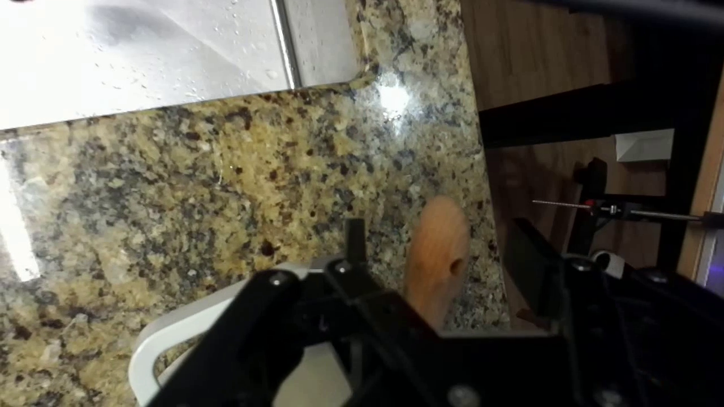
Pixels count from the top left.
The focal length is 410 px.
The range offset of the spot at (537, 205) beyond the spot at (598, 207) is 1.010 m.
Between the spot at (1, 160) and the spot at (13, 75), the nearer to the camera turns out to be the spot at (1, 160).
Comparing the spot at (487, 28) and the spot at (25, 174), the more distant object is the spot at (487, 28).
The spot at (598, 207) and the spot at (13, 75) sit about 0.621 m from each other.
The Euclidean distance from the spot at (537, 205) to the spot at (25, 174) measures 1.557 m.
